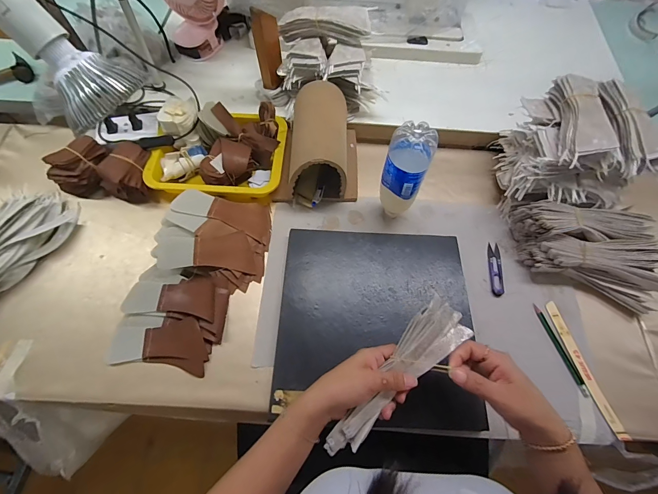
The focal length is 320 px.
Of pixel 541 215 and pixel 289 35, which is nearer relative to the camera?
pixel 541 215

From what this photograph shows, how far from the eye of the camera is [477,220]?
61.4 cm

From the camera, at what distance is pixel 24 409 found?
1.636 feet

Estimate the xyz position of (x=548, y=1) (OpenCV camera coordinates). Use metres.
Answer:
(0.577, -0.646, 0.853)

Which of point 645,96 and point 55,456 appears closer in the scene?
point 55,456

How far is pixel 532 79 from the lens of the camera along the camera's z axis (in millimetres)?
740

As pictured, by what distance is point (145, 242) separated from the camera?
0.596m

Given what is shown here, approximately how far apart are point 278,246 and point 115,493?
1053mm

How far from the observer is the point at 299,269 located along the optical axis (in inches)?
21.80

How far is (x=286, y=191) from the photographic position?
623 mm

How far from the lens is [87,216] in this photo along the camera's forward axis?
24.20 inches

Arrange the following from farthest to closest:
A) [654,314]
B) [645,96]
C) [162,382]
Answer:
[645,96]
[654,314]
[162,382]

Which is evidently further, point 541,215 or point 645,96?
point 645,96

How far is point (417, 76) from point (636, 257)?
1.836 feet

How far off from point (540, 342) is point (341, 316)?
324 mm

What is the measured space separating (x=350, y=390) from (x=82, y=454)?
646 millimetres

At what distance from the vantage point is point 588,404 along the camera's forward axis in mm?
481

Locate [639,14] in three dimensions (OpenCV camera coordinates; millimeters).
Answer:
(803, -601, 841)

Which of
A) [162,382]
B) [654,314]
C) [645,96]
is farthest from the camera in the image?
[645,96]

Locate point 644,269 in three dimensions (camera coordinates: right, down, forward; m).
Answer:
(0.512, 0.036, 0.526)

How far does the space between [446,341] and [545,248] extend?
275mm

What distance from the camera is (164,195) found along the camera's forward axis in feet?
2.075

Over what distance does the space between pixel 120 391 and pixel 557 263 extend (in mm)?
711
